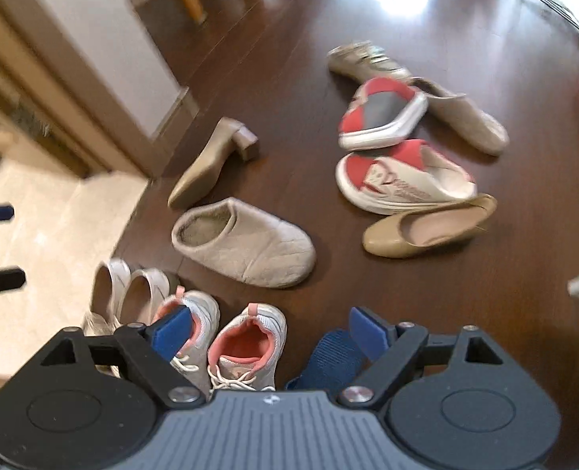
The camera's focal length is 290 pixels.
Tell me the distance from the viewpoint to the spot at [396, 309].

Relative to the camera, the spot at [396, 309] sits at a depth of 0.463 m.

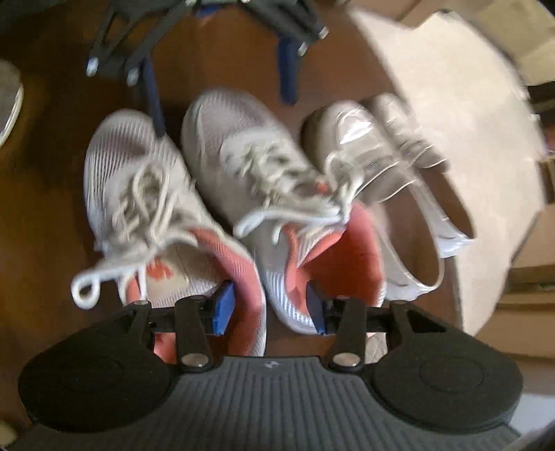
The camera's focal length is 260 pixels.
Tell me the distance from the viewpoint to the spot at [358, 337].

Relative to the camera, the spot at [358, 337] sits at a depth of 0.067 m.

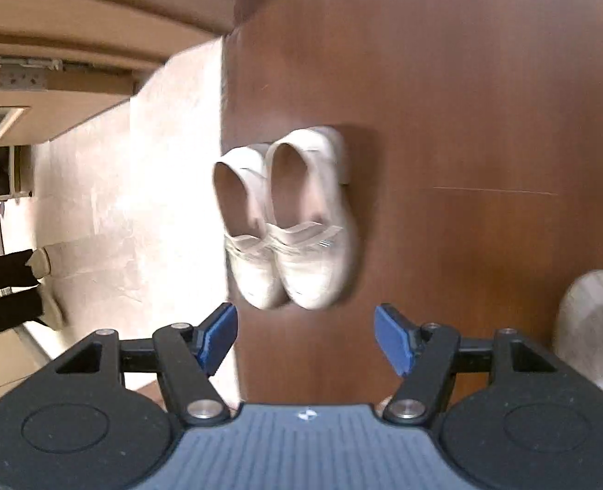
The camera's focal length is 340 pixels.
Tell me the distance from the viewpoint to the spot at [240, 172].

Relative to the camera, the spot at [240, 172] sits at a depth of 0.418 m.

